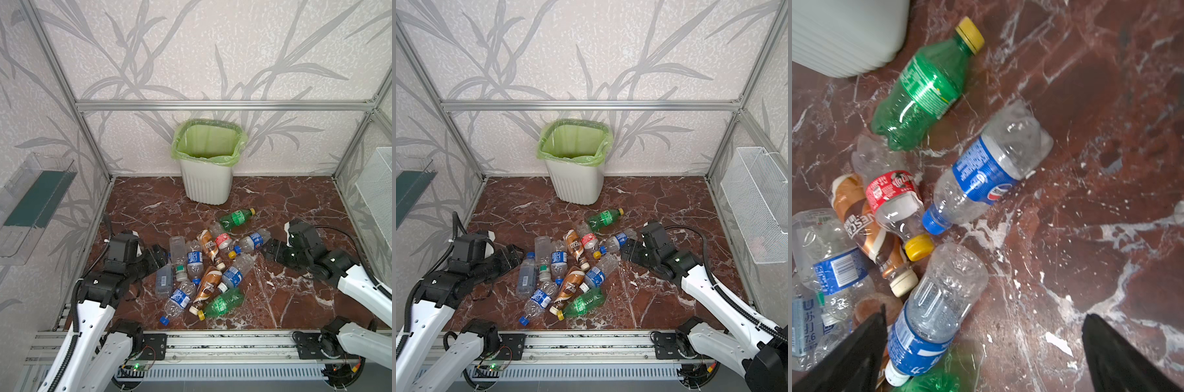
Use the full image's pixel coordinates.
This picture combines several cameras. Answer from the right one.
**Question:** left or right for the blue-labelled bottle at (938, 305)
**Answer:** left

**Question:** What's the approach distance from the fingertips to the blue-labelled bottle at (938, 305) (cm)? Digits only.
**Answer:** 8.0

